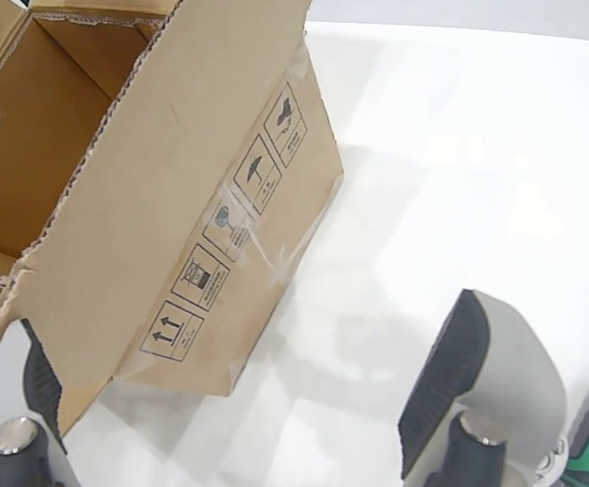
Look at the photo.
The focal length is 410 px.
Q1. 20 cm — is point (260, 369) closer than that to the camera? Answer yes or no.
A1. no

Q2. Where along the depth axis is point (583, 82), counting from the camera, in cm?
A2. approx. 36.2 cm

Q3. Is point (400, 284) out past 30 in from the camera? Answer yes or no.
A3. no

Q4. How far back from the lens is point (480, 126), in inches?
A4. approx. 14.8 in

